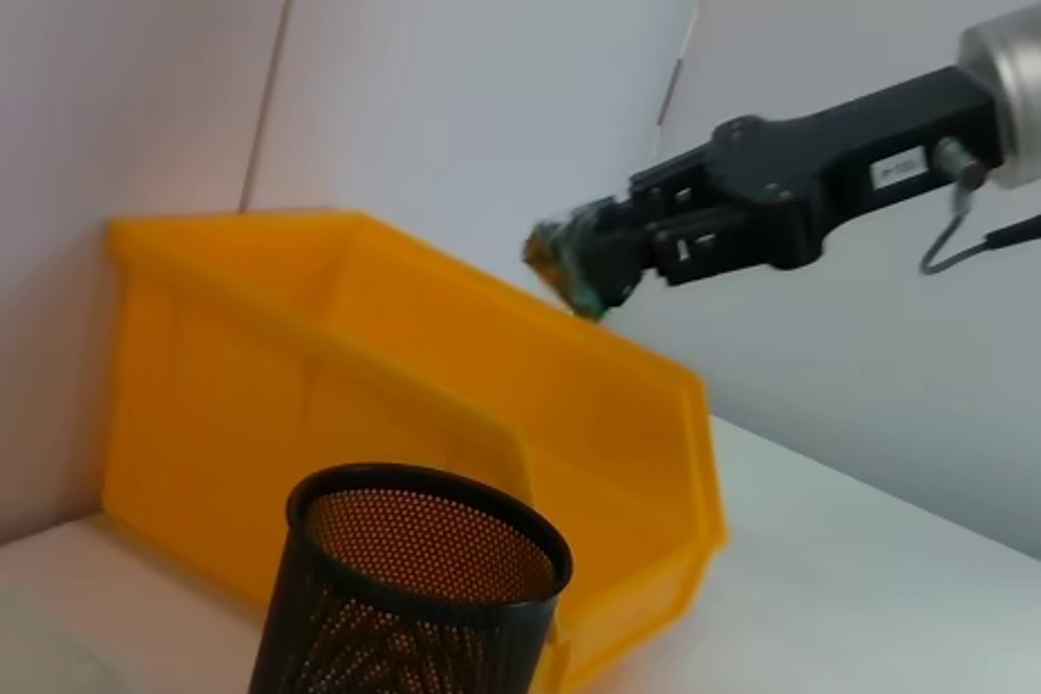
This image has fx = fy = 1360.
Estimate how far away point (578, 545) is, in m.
0.575
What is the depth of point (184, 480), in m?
0.509
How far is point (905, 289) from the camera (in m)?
0.864
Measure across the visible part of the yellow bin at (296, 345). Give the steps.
True size ≈ 24.0 cm
Edges: (118, 348), (722, 541)
Size in the image = √((722 − 118)² + (541 − 348)²) = 634 px
